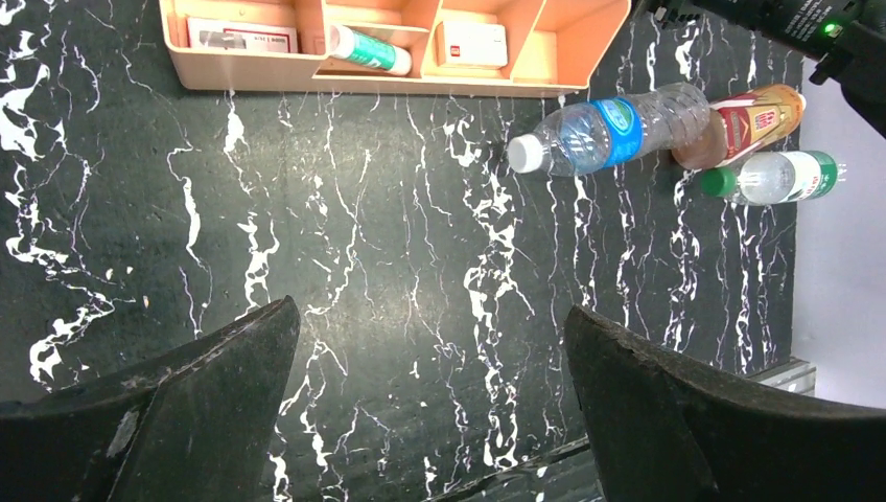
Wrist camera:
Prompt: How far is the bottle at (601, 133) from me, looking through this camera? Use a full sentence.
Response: The distance between the lens and the bottle at (601, 133) is 36.9 cm.

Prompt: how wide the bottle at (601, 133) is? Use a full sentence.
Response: The true width of the bottle at (601, 133) is 5.4 cm.

